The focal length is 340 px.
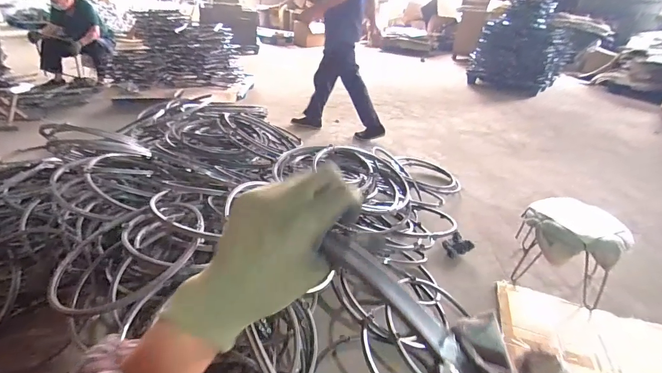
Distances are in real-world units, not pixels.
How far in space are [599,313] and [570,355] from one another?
0.293 m

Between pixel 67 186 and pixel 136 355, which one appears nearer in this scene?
pixel 136 355

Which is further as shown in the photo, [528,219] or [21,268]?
[528,219]

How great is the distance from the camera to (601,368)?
3.639 feet

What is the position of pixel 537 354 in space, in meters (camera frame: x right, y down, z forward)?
(0.109, 0.088, 0.181)

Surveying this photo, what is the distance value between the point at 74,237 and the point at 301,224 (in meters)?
1.213

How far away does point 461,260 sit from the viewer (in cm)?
158.8

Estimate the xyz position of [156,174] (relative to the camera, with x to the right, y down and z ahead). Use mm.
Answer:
(-768, -55, 1509)

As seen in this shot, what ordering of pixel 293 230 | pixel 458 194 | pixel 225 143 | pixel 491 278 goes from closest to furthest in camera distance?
pixel 293 230, pixel 491 278, pixel 225 143, pixel 458 194

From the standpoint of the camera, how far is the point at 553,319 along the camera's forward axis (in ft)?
4.257

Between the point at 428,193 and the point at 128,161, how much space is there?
1.547 meters

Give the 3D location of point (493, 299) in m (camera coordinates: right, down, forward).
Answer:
(0.622, 0.432, 1.310)

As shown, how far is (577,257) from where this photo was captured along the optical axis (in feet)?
4.691

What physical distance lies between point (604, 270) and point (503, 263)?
362 mm

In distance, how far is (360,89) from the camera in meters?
2.859

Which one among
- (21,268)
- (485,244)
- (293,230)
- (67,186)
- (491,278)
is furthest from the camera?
(485,244)

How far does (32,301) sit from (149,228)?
514 millimetres

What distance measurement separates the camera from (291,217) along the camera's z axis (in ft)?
0.809

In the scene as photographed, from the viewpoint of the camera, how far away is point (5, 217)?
1294 millimetres

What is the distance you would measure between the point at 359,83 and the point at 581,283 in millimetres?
2056

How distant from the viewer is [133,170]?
1.458 metres

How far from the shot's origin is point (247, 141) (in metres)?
1.646

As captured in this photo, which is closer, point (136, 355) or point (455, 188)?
point (136, 355)
